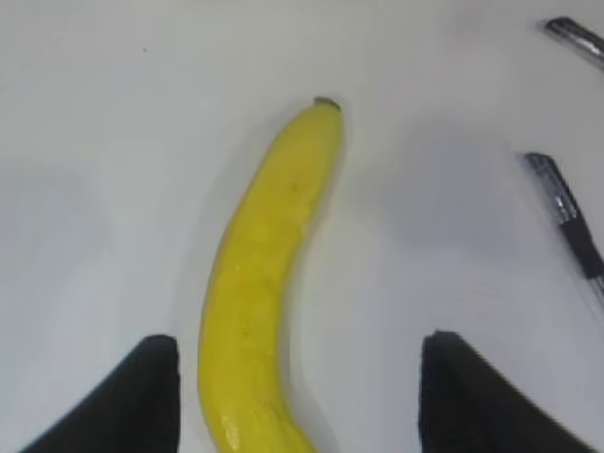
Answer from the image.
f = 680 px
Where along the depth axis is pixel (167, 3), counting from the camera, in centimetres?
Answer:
Its depth is about 36.2 centimetres.
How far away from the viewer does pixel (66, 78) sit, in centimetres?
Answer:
Estimated at 35.0 centimetres.
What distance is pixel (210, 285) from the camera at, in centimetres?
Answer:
I'd say 30.4 centimetres.
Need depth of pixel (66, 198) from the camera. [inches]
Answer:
Somewhere near 13.2 inches.
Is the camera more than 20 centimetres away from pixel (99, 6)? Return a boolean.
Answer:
true
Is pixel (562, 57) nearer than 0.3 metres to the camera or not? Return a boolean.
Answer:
false
